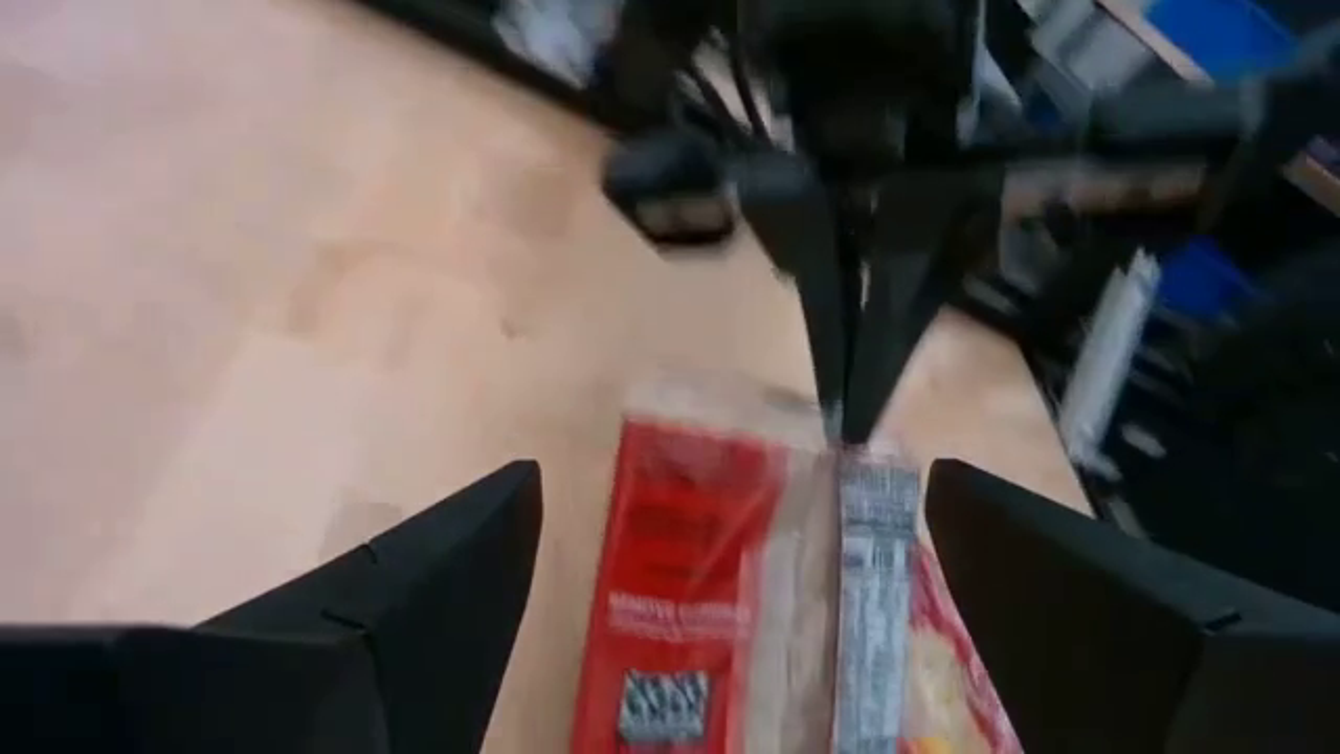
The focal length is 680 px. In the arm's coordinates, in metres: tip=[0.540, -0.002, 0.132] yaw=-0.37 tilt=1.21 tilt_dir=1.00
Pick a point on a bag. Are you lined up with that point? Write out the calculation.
Bag: at (765, 556)
Where the gripper would land, going straight down: (498, 746)
Offset right in the image ≈ 0.042 m
Offset up in the image ≈ 0.031 m
Image right, in the arm's axes = (cos(yaw), sin(yaw)) = (cos(-0.37), sin(-0.37)) = (0.932, -0.362)
Image up, in the arm's axes = (-sin(yaw), cos(yaw)) = (0.362, 0.932)
Move = offset right * image right + offset up * image up = 0.042 * (0.932, -0.362) + 0.031 * (0.362, 0.932) = (0.050, 0.014) m
Goal = tip + move = (0.540, -0.002) + (0.050, 0.014) = (0.590, 0.012) m
Distance to move = sqrt(0.050^2 + 0.014^2) = 0.052 m
Lined up (within 0.02 m)? 0.052 >= 0.02, so no
